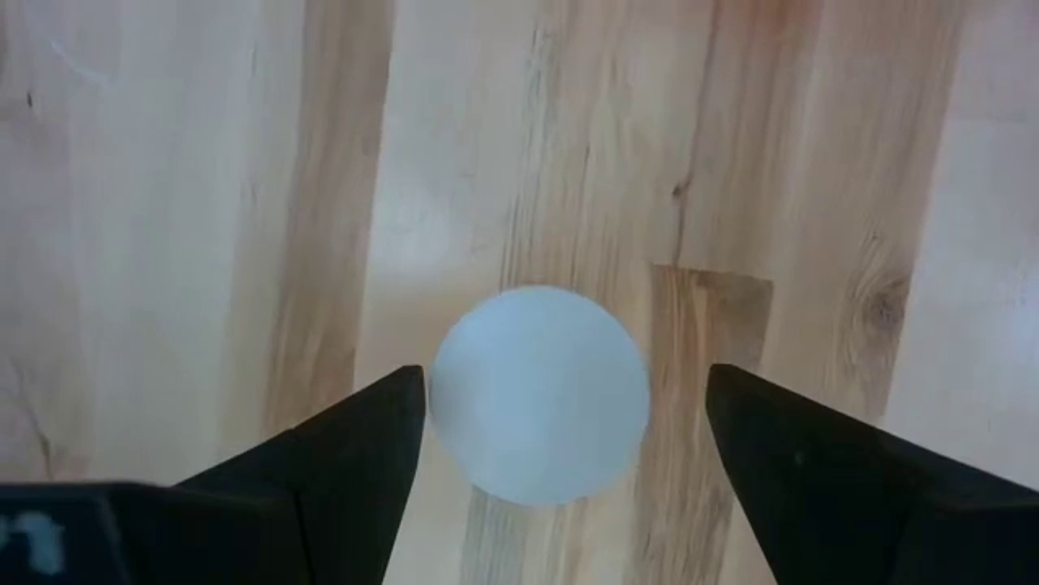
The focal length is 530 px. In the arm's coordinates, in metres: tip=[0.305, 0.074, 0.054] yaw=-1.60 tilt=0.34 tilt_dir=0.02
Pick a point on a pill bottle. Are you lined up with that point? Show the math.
Pill bottle: at (539, 392)
Spot straight below the gripper: (571, 388)
Offset right in the image ≈ -0.006 m
Offset up in the image ≈ 0.000 m
Image right, in the arm's axes = (cos(yaw), sin(yaw)) = (cos(-1.60), sin(-1.60)) = (-0.029, -1.000)
Image up, in the arm's axes = (-sin(yaw), cos(yaw)) = (1.000, -0.029)
Move = offset right × image right + offset up × image up = -0.006 × (-0.029, -1.000) + 0.000 × (1.000, -0.029) = (0.000, 0.006) m
Target = tip + move = (0.305, 0.074) + (0.000, 0.006) = (0.305, 0.080) m
Length of the move = √(0.000² + 0.006²) = 0.006 m
Lined up (within 0.02 m)? 0.006 < 0.02, so yes
